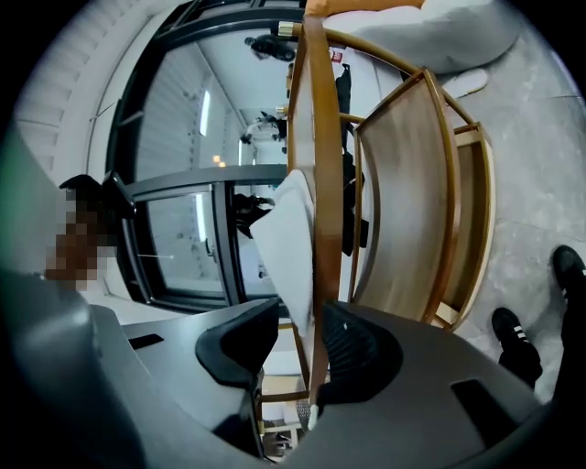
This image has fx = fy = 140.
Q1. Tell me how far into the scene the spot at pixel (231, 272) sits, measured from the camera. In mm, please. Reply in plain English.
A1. Relative to the camera, the spot at pixel (231, 272) sits at a depth of 774 mm.

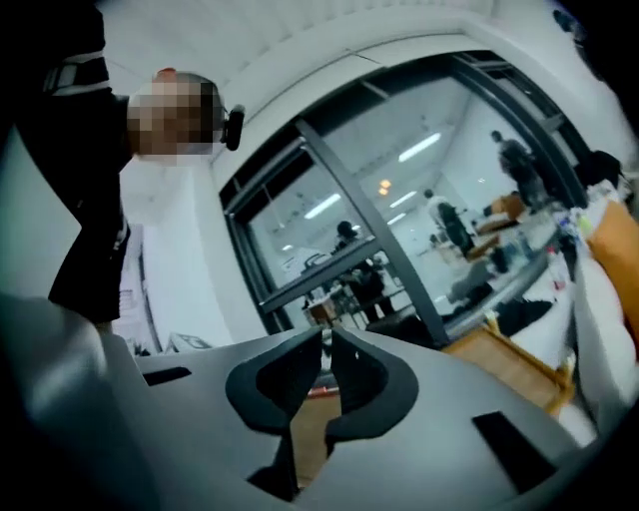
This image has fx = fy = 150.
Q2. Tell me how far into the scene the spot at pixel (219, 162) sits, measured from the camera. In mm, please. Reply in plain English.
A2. Relative to the camera, the spot at pixel (219, 162) sits at a depth of 1143 mm.

